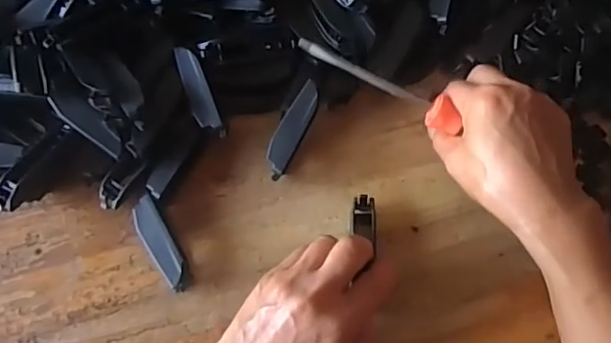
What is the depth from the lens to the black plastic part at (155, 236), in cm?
37.4
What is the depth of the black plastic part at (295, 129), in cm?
38.9
